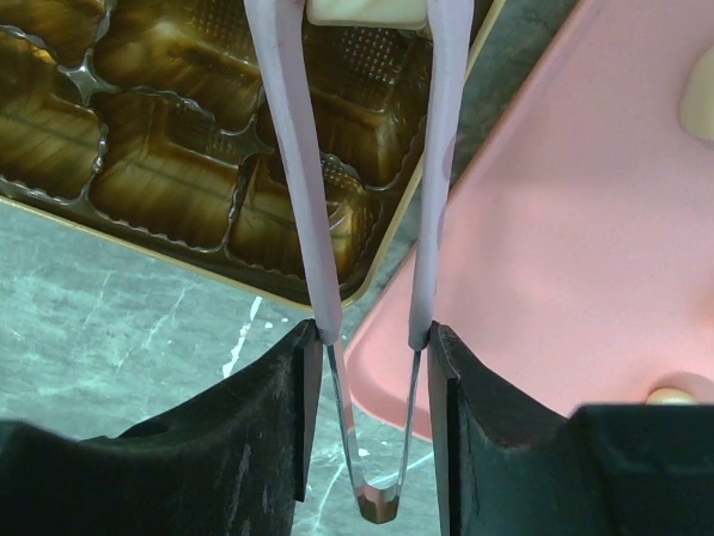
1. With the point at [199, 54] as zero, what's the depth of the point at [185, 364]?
3.8 inches
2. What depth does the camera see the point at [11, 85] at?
7.0 inches
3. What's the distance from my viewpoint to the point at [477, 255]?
8.5 inches
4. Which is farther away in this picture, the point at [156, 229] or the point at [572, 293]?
the point at [572, 293]
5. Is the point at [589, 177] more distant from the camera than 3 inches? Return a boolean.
true
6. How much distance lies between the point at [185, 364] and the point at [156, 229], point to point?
4.7 inches
